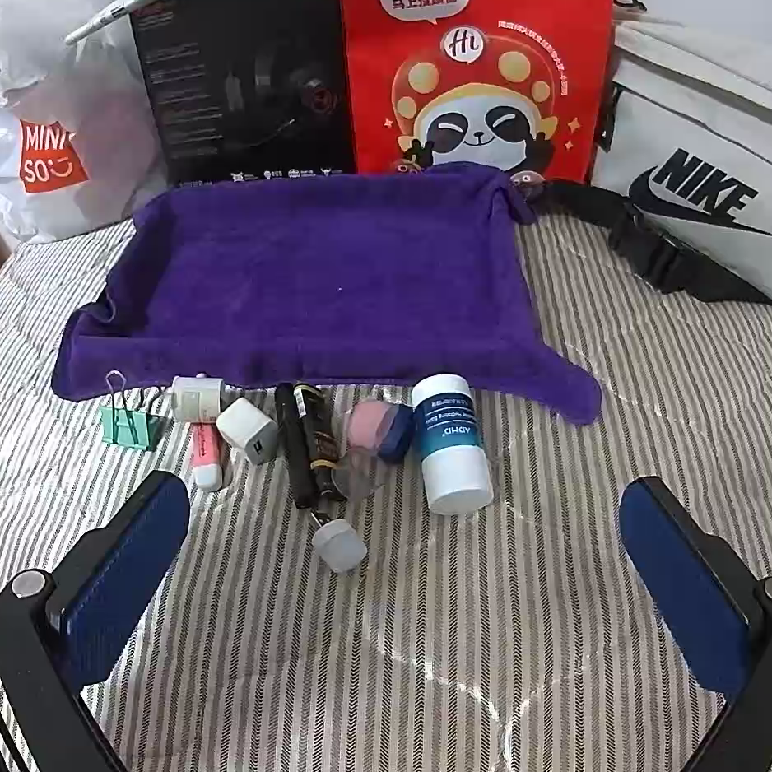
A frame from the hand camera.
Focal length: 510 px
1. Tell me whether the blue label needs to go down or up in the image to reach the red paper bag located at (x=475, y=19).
up
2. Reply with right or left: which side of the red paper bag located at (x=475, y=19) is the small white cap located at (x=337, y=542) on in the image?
left
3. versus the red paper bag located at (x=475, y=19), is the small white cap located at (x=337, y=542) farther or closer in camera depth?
closer
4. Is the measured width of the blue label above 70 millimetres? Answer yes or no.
no
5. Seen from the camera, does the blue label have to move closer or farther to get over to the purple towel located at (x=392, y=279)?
farther
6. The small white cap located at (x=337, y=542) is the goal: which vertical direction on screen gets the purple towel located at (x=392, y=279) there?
down
